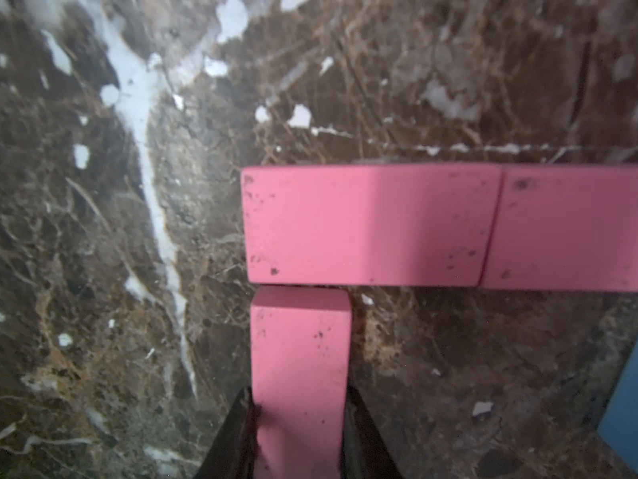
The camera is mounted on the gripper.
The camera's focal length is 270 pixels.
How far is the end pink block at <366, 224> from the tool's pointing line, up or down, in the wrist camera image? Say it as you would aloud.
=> up sixty-three millimetres
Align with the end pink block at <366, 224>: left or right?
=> right
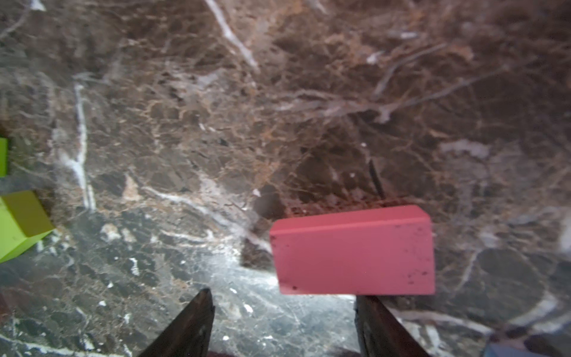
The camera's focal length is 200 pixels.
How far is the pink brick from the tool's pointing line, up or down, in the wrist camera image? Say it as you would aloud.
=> up thirty-two millimetres
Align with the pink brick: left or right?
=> right
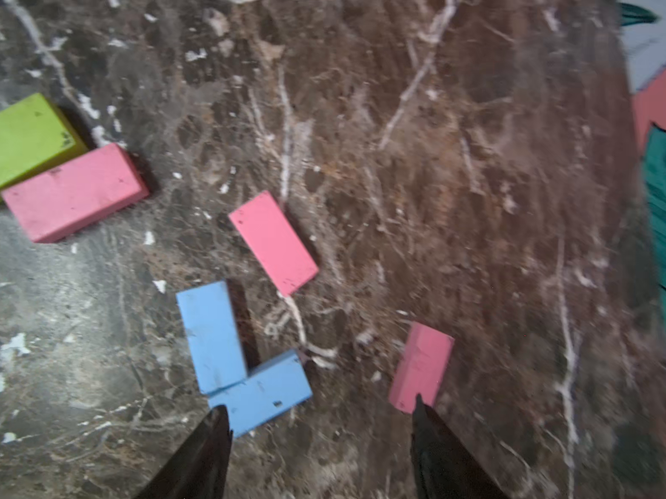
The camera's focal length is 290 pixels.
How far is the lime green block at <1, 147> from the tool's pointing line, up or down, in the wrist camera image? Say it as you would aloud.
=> up sixty-eight millimetres
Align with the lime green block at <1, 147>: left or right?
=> left
